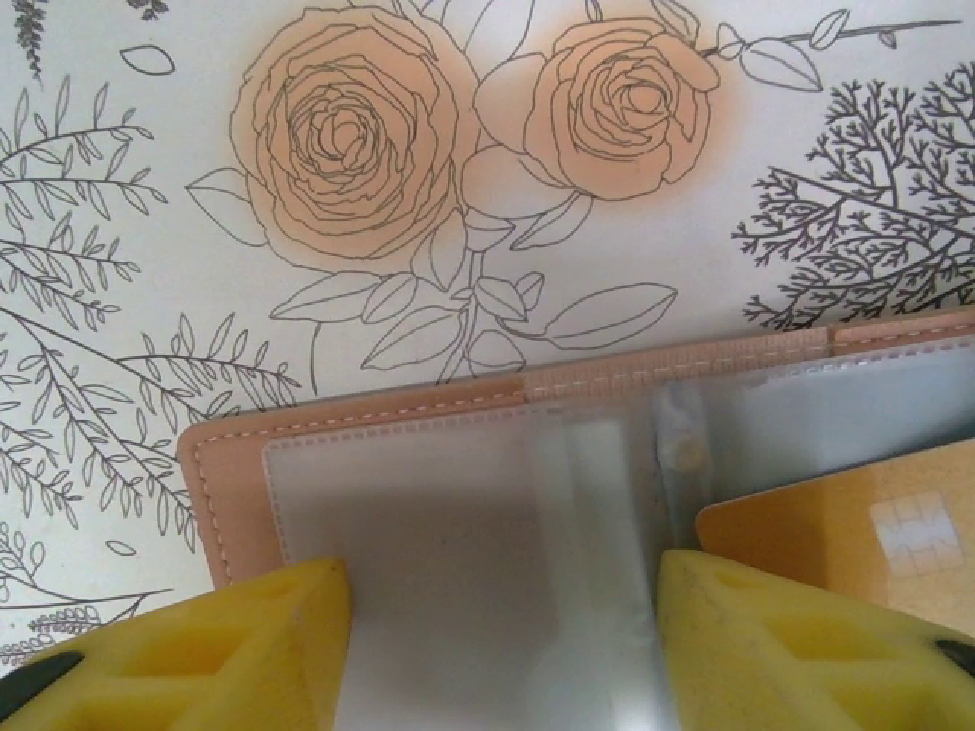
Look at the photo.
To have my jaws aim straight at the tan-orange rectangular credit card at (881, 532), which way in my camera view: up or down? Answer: up
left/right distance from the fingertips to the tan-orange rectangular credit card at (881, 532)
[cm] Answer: 5.3 right
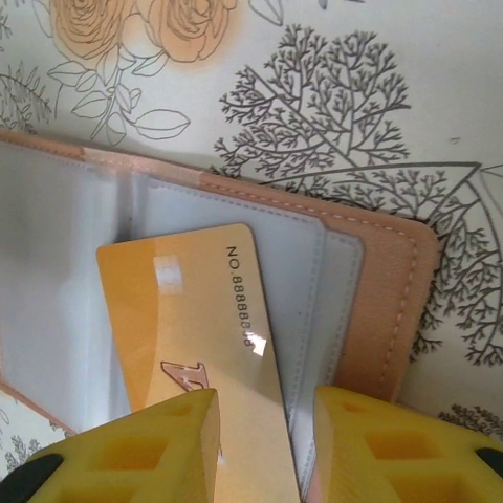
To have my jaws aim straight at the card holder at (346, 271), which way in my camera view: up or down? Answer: up
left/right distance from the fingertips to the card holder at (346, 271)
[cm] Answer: 1.8 right
